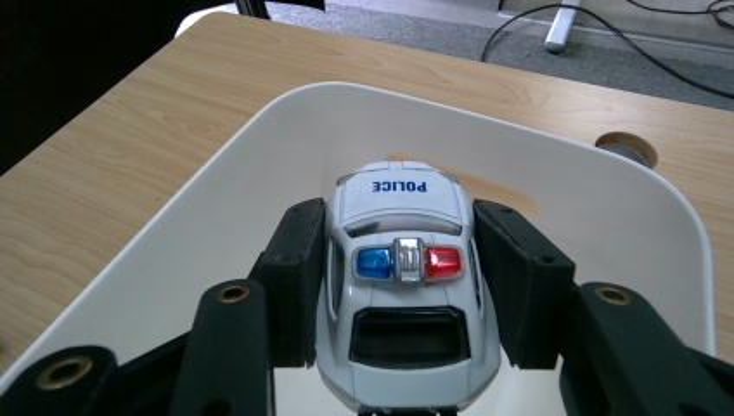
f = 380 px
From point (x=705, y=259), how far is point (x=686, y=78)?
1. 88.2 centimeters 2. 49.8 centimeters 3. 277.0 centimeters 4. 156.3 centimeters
4. 156.3 centimeters
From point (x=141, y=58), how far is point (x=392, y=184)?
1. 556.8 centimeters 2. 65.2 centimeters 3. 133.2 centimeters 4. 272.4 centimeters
3. 133.2 centimeters
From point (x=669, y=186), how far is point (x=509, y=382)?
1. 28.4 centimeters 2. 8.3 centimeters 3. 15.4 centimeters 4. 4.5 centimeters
3. 15.4 centimeters
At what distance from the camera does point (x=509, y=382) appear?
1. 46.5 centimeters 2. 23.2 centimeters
2. 23.2 centimeters
